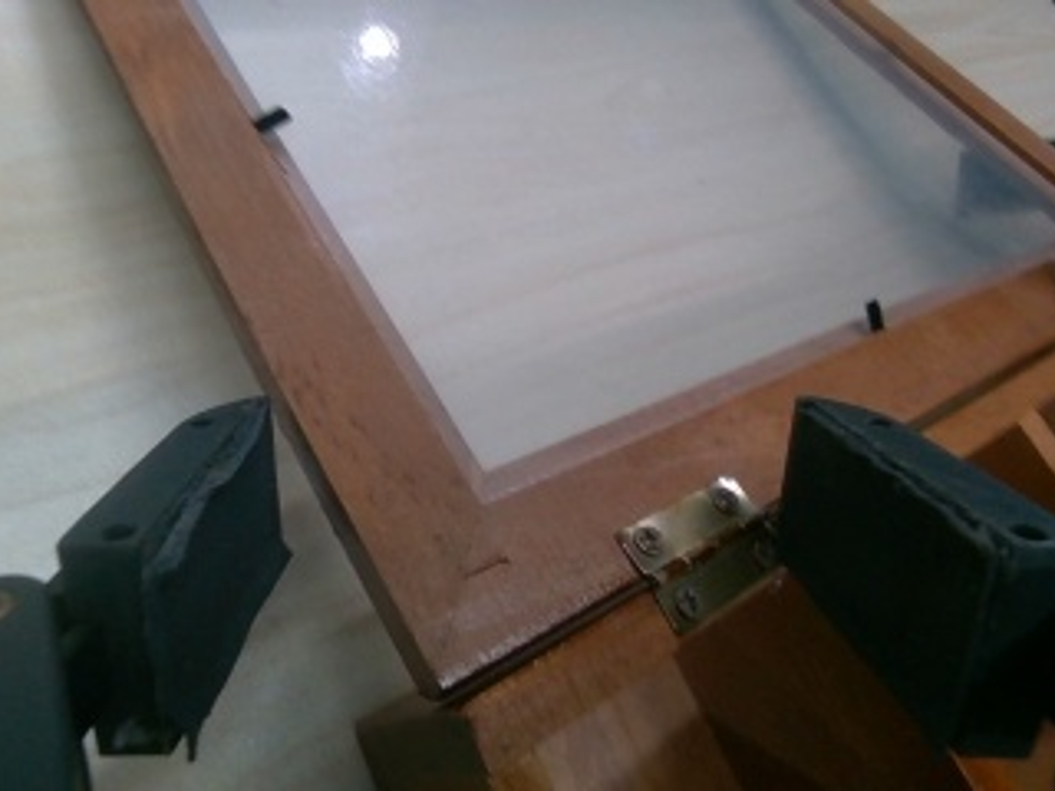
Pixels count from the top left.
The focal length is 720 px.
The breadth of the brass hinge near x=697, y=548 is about 12 millimeters.
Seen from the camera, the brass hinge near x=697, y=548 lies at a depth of 85 millimeters.
